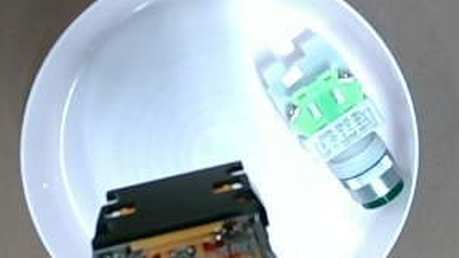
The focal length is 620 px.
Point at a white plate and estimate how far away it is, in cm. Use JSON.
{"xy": [146, 92], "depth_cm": 29.5}
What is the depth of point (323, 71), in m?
0.278
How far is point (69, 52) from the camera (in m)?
0.277
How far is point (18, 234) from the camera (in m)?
0.303
